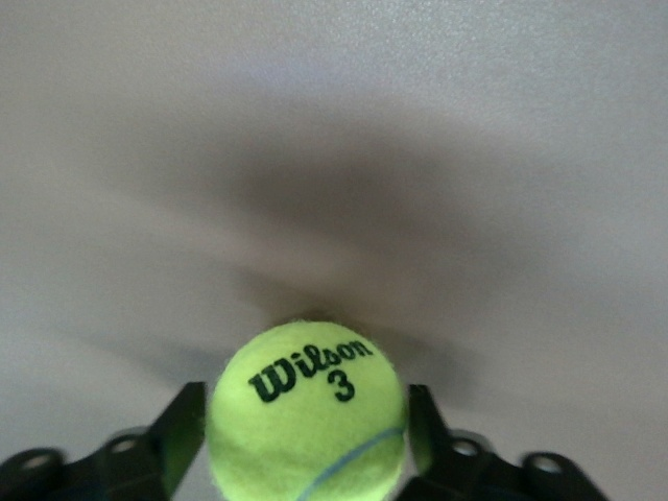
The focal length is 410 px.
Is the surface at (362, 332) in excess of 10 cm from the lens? yes
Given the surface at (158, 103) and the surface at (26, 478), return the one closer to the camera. surface at (26, 478)
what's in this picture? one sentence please a yellow-green wilson tennis ball is held between two black gripper fingers in front of a plain greyish surface.
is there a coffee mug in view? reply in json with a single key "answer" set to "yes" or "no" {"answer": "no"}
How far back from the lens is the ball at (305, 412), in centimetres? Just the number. 10.7
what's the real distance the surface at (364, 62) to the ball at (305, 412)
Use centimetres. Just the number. 10.5
